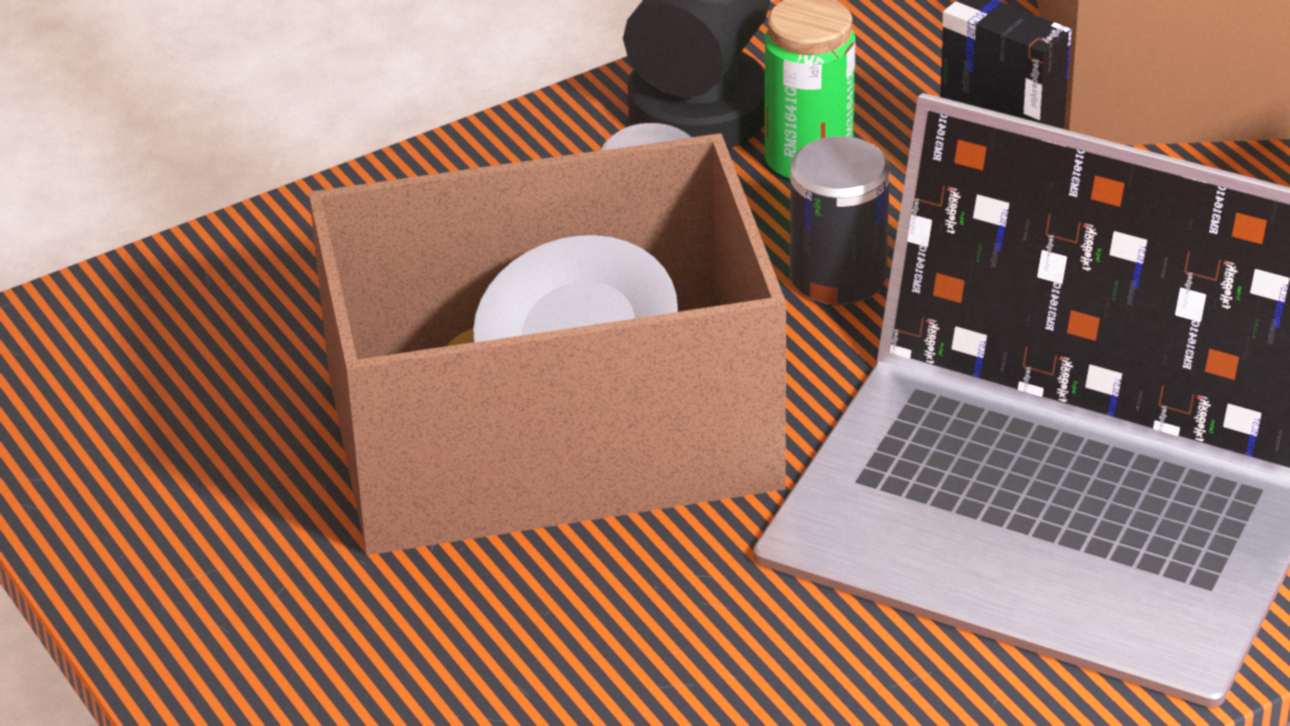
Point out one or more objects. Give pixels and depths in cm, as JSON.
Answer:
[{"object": "jar", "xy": [807, 77], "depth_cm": 258.7}, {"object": "can", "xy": [838, 220], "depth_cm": 248.3}]

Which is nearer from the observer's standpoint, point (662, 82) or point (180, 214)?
point (662, 82)

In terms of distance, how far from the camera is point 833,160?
249.6 centimetres

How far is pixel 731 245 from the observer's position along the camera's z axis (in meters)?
2.408

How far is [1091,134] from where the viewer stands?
2679mm

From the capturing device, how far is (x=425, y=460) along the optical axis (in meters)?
2.297

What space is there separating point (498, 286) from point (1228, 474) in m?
0.534

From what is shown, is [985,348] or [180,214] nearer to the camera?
[985,348]

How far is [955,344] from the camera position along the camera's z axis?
8.000 feet

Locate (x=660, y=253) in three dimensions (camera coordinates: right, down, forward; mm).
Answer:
(11, -80, 2473)

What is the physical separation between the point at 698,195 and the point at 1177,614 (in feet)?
1.541

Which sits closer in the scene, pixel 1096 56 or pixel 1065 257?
pixel 1065 257

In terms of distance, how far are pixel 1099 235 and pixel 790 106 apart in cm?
34.1

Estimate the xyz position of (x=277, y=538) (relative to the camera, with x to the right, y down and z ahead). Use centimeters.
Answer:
(-25.8, 12.3, 235.7)

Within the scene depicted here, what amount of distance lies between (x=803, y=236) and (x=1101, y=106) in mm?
307

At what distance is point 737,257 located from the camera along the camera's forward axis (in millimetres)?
2389

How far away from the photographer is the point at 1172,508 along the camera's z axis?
2340mm

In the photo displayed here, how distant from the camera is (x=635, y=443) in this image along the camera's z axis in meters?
2.327
